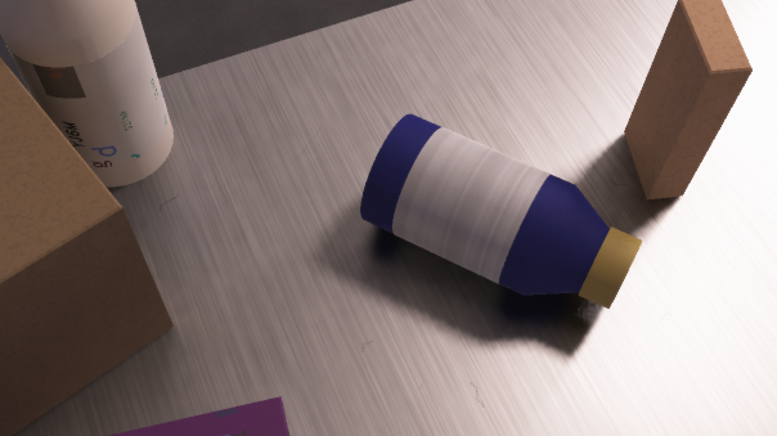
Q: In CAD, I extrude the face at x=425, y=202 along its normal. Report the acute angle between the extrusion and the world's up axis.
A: 48°
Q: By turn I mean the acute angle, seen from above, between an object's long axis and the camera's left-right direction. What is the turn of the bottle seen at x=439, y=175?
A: 28°
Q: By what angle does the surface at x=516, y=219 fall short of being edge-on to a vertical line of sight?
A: 62°
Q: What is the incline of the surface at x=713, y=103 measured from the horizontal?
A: 90°
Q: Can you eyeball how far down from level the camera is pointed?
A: 57°
